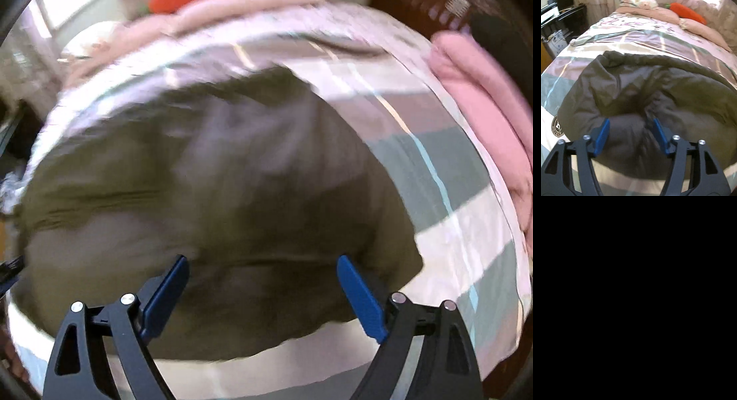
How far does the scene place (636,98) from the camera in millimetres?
137

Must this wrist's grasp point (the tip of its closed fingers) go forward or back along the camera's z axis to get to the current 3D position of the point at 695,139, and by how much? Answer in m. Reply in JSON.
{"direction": "back", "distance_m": 0.028}

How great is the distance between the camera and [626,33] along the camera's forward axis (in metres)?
0.424

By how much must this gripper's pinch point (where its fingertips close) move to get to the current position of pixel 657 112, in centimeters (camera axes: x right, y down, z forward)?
(3.9, -1.2, 0.1)

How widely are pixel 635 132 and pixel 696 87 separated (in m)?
0.115

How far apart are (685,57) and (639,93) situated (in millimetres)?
385

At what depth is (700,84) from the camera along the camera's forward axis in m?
0.123

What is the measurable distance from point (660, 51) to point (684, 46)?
202 mm

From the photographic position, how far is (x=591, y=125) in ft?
0.369

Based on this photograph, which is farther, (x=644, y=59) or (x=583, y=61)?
(x=583, y=61)

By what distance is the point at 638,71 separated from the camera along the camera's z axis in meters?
0.154

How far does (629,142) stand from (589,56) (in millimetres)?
377

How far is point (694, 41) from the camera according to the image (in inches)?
19.64

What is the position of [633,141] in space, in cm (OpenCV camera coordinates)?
(-0.7, 6.0, 11.7)

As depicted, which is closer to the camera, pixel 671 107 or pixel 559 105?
pixel 671 107

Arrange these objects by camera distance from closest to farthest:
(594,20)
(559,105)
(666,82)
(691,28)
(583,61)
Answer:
(666,82), (559,105), (583,61), (691,28), (594,20)

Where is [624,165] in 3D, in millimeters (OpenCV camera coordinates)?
(-19, 100, 108)

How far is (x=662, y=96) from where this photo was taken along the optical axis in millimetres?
139

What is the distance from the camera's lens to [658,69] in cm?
15.2

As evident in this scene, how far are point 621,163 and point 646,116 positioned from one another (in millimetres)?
81

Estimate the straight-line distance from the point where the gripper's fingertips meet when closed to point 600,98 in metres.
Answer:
0.055

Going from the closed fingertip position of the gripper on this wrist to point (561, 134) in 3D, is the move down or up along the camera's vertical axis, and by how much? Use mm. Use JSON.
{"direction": "down", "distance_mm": 82}

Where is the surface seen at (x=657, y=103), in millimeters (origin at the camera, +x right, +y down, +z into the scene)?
(28, 8, 137)

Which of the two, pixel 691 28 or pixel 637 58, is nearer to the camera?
pixel 637 58

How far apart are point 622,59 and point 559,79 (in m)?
0.311

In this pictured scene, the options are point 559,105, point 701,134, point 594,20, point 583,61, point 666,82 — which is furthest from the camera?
point 594,20

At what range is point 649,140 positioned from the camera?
4.53 inches
